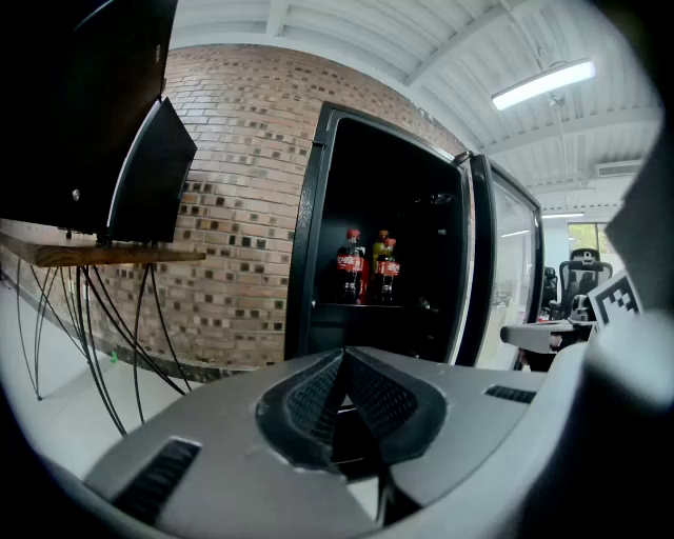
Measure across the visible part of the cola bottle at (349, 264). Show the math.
Actual size ≈ 16.3 cm
Edges: (348, 302), (350, 229)
Size in pixels = √((350 − 348)² + (302 − 229)²) = 73 px
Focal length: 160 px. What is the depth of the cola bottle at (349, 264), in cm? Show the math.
Depth = focal length × actual size ÷ size in pixels = 160 × 16.3 ÷ 73 = 35.7 cm
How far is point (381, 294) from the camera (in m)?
0.39
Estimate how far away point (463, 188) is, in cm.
30.4
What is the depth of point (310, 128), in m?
0.78
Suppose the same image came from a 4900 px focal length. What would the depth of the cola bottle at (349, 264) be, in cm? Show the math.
Depth = focal length × actual size ÷ size in pixels = 4900 × 16.3 ÷ 73 = 1094.1 cm
